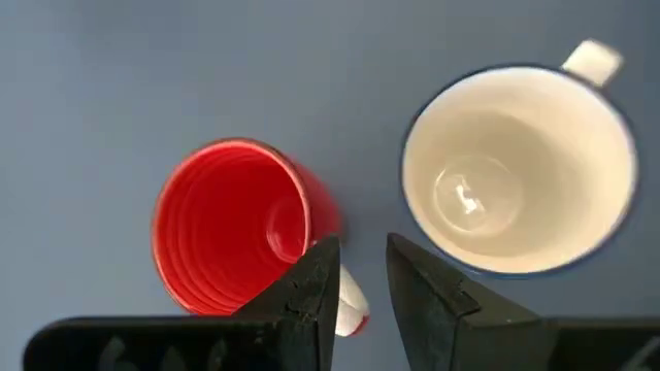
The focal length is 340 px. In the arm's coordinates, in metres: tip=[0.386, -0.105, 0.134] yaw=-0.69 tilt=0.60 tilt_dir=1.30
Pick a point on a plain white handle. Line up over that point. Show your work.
Plain white handle: at (594, 61)
Spot straight below the gripper: (401, 251)
Offset right in the picture ≈ 0.092 m
Offset up in the picture ≈ 0.077 m
Picture right, in the arm's axes = (cos(yaw), sin(yaw)) = (cos(-0.69), sin(-0.69)) = (0.771, -0.637)
Picture up, in the arm's axes = (-sin(yaw), cos(yaw)) = (0.637, 0.771)
Move = offset right × picture right + offset up × picture up = 0.092 × (0.771, -0.637) + 0.077 × (0.637, 0.771) = (0.120, 0.001) m
Target = tip + move = (0.386, -0.105) + (0.120, 0.001) = (0.506, -0.104) m
Length of the move = √(0.120² + 0.001²) = 0.120 m
Lined up to begin with (within 0.02 m)? 0.120 ≥ 0.02, so no
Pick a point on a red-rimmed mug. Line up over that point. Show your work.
Red-rimmed mug: at (245, 207)
Spot straight below the gripper: (401, 251)
Offset right in the picture ≈ -0.094 m
Offset up in the picture ≈ 0.029 m
Picture right, in the arm's axes = (cos(yaw), sin(yaw)) = (cos(-0.69), sin(-0.69)) = (0.771, -0.637)
Picture up, in the arm's axes = (-sin(yaw), cos(yaw)) = (0.637, 0.771)
Move = offset right × picture right + offset up × picture up = -0.094 × (0.771, -0.637) + 0.029 × (0.637, 0.771) = (-0.054, 0.082) m
Target = tip + move = (0.386, -0.105) + (-0.054, 0.082) = (0.332, -0.023) m
Length of the move = √((-0.054)² + 0.082²) = 0.098 m
Lined up to begin with (within 0.02 m)? 0.098 ≥ 0.02, so no
